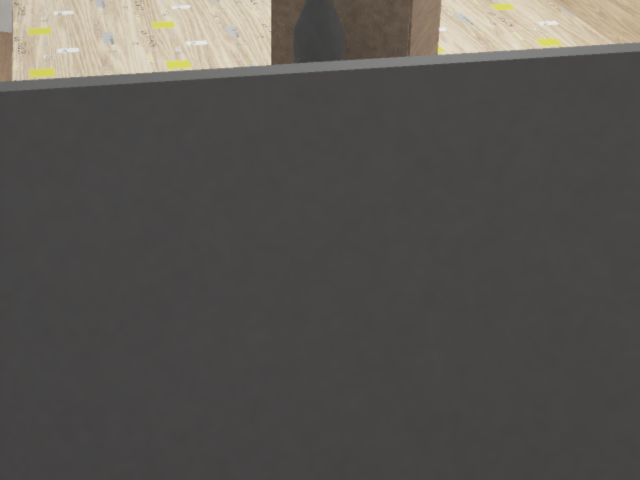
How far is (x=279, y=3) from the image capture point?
5.618ft

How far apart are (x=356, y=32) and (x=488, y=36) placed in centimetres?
61.3

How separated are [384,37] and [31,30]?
85.6cm

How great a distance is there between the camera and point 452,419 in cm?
99.0

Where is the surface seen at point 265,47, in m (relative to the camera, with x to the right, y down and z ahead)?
(-0.104, -0.368, 2.151)

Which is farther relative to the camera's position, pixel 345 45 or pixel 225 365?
pixel 345 45

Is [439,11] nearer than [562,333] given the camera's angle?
No

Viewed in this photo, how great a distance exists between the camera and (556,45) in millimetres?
2194

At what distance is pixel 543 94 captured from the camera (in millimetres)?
859

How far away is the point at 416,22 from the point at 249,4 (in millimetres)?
772

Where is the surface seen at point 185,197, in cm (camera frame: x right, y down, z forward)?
(-9.9, -3.1, 83.0)

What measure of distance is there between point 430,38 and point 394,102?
1.053 metres

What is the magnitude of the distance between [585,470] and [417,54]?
870 mm

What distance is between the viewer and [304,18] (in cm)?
162.1

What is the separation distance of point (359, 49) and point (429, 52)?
19.7 centimetres

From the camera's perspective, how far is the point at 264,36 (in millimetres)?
2211

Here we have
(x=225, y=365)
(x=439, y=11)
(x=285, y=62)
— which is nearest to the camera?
(x=225, y=365)

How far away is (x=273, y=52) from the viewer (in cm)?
175.2

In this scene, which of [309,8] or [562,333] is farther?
[309,8]

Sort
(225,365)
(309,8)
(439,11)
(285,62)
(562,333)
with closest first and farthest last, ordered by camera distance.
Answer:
(225,365)
(562,333)
(309,8)
(285,62)
(439,11)

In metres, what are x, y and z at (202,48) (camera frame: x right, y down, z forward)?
(-0.223, -0.364, 2.139)

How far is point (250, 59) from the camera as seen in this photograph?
6.853 ft

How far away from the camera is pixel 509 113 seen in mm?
860
